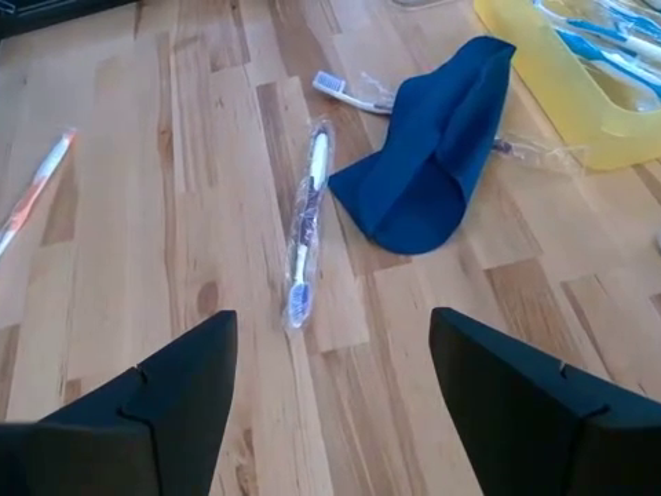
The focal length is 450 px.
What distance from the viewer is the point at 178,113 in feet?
1.440

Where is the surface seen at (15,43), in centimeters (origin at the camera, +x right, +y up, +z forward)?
(-40.4, 26.3, 54.0)

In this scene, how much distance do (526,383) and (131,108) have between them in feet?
1.571

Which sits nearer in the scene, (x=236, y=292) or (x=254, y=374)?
(x=254, y=374)

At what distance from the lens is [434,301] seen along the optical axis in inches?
12.31

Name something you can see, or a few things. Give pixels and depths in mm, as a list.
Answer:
- dark blue pouch [435,145]: 348 mm
- blue-accented wrapped toothbrush [305,228]: 344 mm

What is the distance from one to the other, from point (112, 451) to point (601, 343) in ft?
1.020

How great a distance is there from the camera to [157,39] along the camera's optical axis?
1.661ft

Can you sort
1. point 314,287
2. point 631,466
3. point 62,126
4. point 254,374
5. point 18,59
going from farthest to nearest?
point 18,59
point 62,126
point 314,287
point 254,374
point 631,466

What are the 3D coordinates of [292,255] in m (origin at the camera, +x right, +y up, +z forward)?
(-0.029, -0.006, 0.340)

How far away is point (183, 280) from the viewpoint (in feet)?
1.120

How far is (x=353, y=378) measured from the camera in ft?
0.959

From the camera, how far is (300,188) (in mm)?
367

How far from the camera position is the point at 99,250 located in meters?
0.365

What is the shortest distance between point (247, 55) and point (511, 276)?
0.346 m

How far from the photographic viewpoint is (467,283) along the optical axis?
317 mm

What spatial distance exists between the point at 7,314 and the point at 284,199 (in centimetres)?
24.5

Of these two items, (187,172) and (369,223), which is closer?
(369,223)
